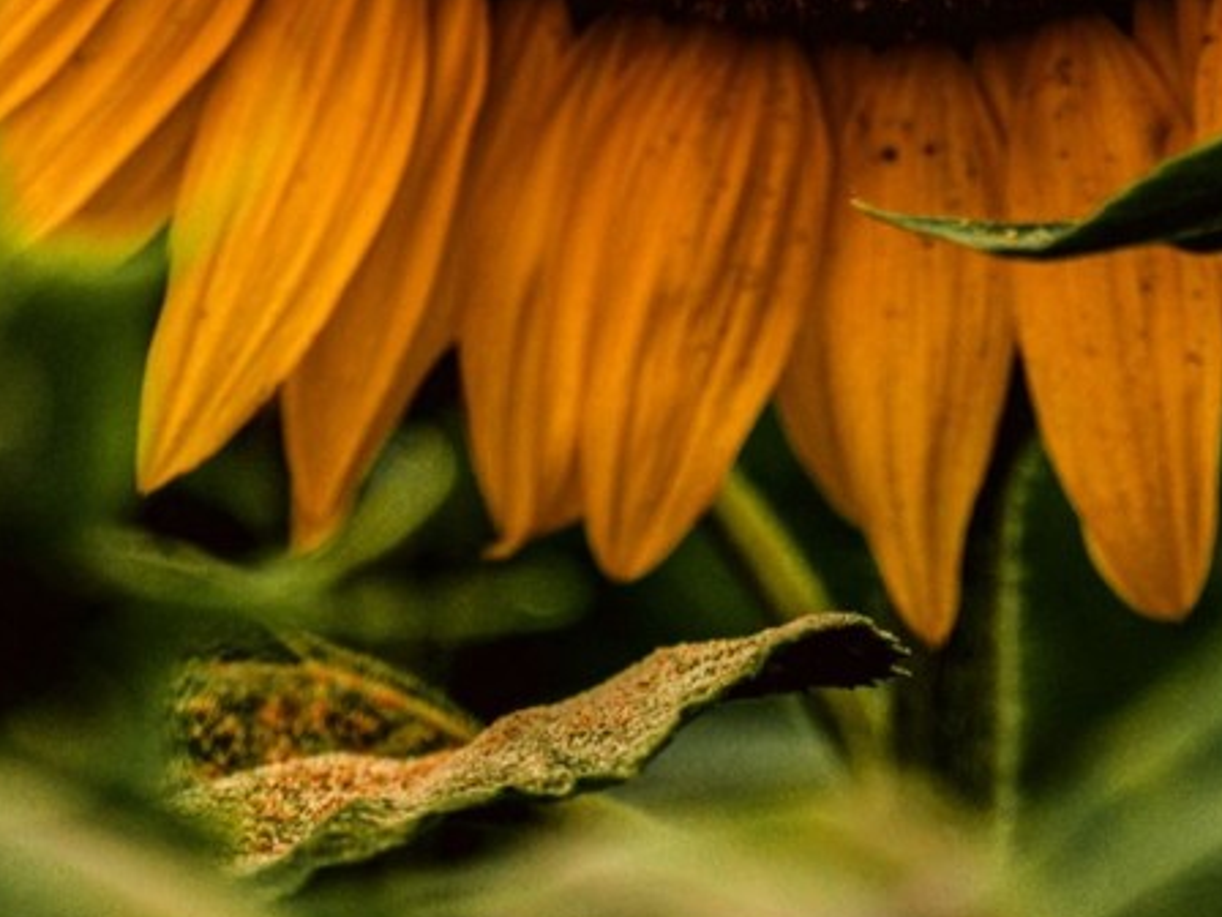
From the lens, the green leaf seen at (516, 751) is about 0.549 m away.
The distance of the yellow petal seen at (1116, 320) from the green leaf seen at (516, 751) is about 0.123 m.
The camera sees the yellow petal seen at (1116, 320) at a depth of 0.651 m.
